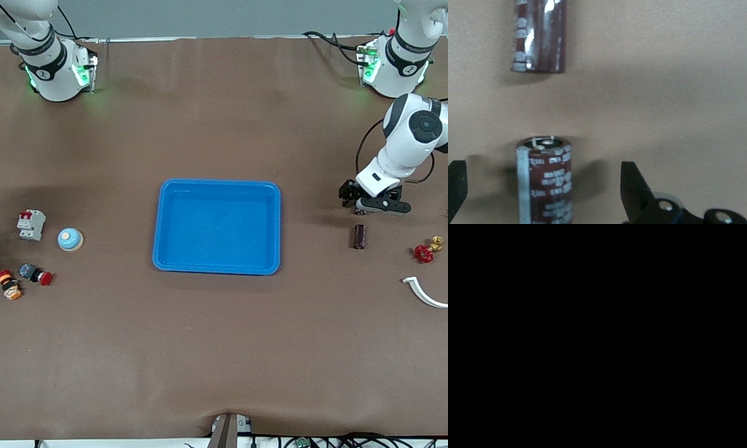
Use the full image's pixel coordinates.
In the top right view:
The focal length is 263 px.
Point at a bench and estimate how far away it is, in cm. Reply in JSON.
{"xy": [679, 47], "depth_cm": 16.1}
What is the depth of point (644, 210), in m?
0.102
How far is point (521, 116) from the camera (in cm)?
15.6
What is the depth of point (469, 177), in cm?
15.6
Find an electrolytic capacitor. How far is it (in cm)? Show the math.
Position in the image: (544, 189)
Edges: (518, 186), (572, 185)
Size in pixels = sqrt((572 - 518)^2 + (186 - 185)^2) = 54 px
Real size ≈ 2.8 cm
Distance = focal length * real size / size in pixels = 263 * 2.8 / 54 = 13.6 cm
